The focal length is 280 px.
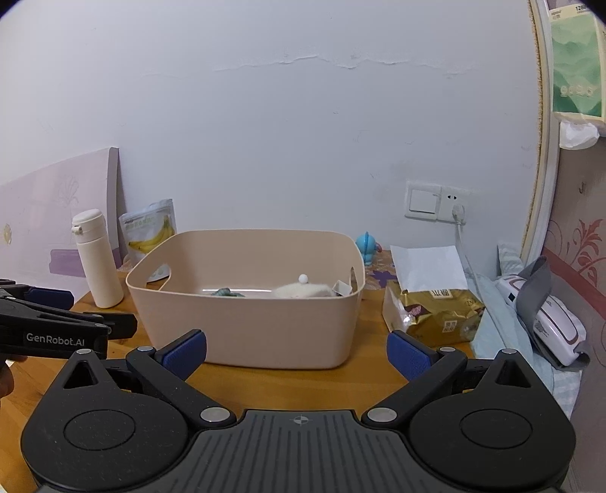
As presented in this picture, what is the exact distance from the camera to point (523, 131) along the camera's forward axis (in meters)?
0.50

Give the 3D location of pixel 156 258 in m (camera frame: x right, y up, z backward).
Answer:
(-0.216, 0.013, -0.389)

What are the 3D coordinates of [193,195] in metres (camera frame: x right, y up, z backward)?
(-0.277, 0.187, -0.689)

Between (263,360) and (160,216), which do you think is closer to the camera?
(263,360)

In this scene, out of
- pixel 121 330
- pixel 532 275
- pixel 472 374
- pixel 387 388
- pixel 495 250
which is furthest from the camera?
pixel 495 250

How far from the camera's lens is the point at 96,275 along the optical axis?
1.350 ft

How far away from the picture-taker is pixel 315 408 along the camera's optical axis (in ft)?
0.95

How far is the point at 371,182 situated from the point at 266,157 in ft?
0.83

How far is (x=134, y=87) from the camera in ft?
1.84

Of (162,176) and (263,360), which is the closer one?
(263,360)

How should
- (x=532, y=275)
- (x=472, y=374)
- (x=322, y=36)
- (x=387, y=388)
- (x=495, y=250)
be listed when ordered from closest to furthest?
1. (x=472, y=374)
2. (x=387, y=388)
3. (x=532, y=275)
4. (x=322, y=36)
5. (x=495, y=250)

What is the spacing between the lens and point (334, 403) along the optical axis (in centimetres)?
29.4

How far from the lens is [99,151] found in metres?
0.61

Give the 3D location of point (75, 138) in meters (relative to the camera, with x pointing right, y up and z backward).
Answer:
(-0.730, 0.417, -0.633)

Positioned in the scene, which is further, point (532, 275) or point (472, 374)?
point (532, 275)

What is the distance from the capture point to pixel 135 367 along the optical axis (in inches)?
2.89

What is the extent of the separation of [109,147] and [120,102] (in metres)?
0.14

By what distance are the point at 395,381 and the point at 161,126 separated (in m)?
0.76

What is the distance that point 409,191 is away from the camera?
62.2 centimetres

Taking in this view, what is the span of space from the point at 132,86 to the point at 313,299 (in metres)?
0.76

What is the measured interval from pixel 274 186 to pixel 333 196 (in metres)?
0.14

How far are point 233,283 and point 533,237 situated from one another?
30.98 inches

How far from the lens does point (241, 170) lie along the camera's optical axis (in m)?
0.65
